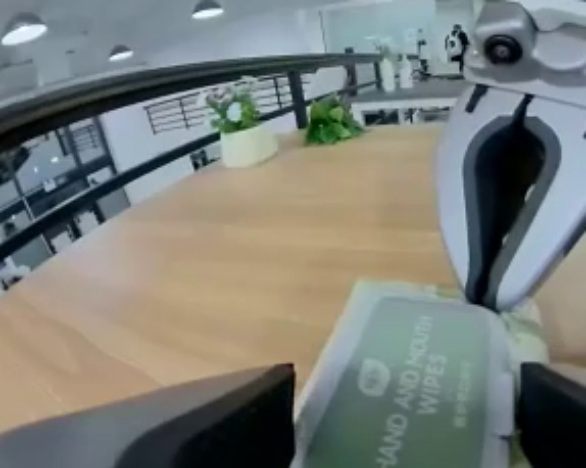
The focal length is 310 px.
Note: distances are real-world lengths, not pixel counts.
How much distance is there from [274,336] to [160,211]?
0.410m

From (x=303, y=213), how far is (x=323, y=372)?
0.309 metres

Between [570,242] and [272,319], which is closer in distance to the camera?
[570,242]

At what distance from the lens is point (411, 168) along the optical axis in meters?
0.473

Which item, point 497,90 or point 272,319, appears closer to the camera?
point 497,90

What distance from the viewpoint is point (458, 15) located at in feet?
12.992

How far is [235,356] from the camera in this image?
0.228m

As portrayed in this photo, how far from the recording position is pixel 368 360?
0.111 metres

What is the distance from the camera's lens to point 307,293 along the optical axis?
26.9 centimetres

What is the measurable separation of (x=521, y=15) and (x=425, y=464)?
16.6 centimetres

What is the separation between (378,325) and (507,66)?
0.132 m

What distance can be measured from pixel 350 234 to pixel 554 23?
0.276 meters

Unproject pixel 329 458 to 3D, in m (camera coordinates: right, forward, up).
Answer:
(0.006, 0.081, -0.065)

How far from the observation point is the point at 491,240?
0.128 metres

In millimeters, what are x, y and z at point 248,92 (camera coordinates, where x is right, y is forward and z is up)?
(-109, 663, 301)

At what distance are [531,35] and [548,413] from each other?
13.9 centimetres

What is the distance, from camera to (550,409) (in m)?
0.052

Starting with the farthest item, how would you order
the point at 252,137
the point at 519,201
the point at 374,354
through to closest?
the point at 252,137
the point at 519,201
the point at 374,354

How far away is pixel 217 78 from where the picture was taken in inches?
39.27

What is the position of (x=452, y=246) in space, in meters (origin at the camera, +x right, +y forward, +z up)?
(0.077, 0.137, -0.007)

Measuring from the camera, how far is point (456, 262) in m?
0.134

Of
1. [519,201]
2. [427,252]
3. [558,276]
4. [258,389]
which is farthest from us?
[427,252]

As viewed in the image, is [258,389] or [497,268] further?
[497,268]
